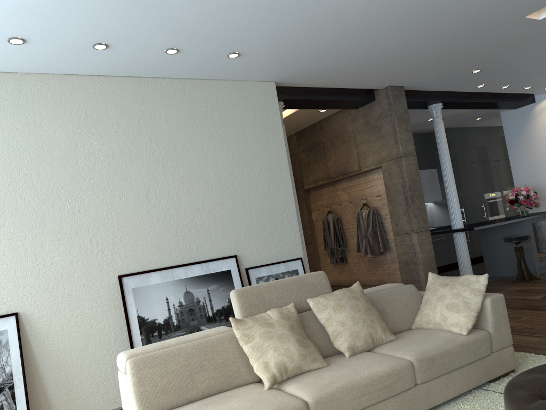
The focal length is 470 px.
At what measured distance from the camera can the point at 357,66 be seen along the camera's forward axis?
5341mm

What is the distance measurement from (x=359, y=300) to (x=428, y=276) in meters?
0.77

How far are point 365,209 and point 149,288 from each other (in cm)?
381

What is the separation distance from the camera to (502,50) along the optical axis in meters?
5.58

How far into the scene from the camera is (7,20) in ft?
10.6

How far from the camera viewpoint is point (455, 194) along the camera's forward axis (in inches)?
286

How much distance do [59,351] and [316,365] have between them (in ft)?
7.47

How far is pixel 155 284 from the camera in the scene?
4360mm

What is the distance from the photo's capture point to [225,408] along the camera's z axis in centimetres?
253

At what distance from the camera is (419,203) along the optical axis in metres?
6.26

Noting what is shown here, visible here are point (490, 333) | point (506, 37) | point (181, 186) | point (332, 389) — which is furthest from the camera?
point (506, 37)

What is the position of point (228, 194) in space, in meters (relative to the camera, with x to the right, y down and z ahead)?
(-0.46, -0.11, 4.90)

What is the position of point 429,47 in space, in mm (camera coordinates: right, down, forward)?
(1686, -1691, 5093)

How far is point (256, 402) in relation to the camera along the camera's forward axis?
8.34 feet

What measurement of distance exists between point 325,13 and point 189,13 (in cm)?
112

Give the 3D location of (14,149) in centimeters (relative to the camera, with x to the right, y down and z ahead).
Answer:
(-217, -46, 397)

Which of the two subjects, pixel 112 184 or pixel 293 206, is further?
pixel 293 206

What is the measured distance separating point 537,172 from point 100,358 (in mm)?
7992

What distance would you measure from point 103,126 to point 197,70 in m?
1.06

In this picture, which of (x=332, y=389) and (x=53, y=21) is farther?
(x=53, y=21)

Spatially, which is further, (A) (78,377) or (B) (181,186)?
(B) (181,186)

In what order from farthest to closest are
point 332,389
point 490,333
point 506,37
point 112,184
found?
point 506,37
point 112,184
point 490,333
point 332,389

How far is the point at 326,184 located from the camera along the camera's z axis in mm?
7861
